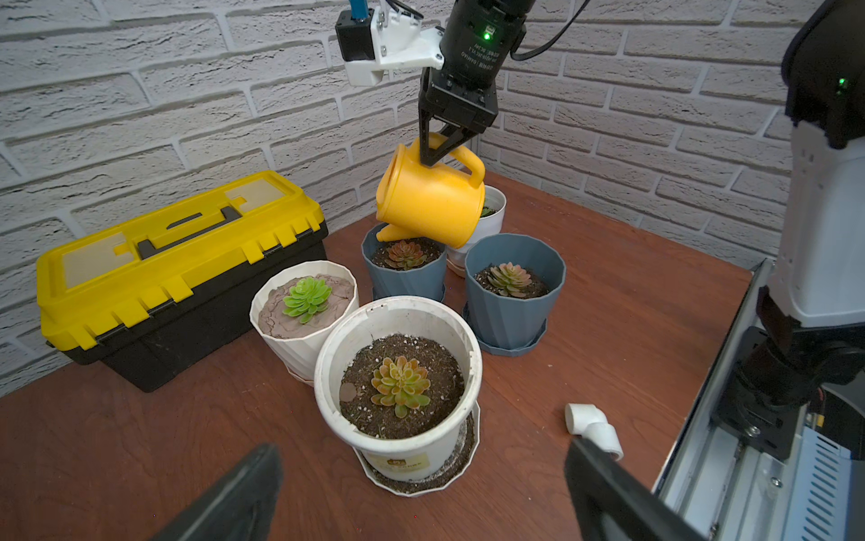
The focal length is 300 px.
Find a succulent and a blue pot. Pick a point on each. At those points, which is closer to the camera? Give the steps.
Succulent: pixel (401, 382), depth ≈ 31.1 cm
Blue pot: pixel (509, 320), depth ≈ 40.8 cm
Depths: 31.1 < 40.8
Closer: succulent
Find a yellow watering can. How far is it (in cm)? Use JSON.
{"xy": [428, 199], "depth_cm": 35.9}
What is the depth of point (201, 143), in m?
0.52
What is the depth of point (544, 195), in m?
0.80
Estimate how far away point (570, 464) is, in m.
0.09
